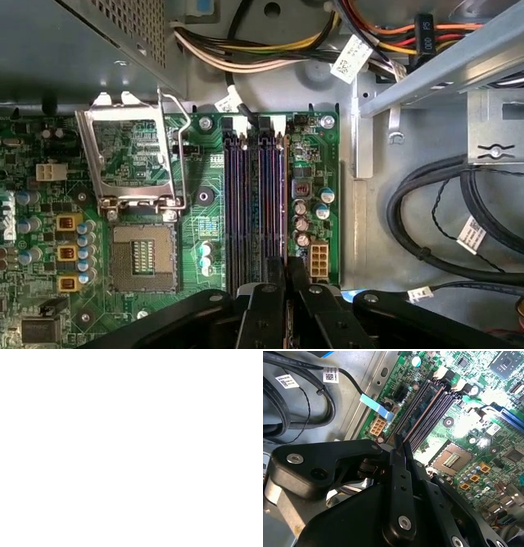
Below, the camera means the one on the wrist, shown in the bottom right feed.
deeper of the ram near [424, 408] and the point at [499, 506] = point at [499, 506]
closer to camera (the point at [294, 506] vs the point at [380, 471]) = point at [294, 506]
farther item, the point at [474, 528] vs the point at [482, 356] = point at [482, 356]
